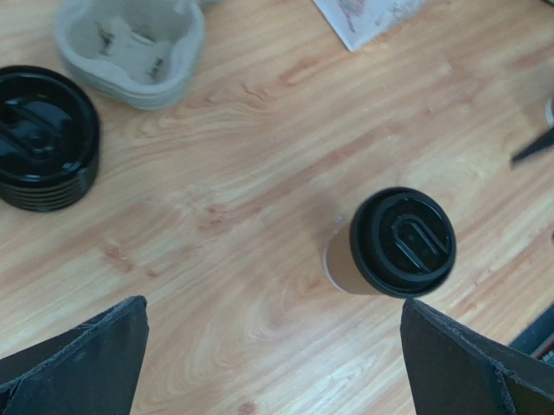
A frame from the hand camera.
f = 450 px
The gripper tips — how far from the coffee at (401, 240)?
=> About 21.6 centimeters from the coffee at (401, 240).
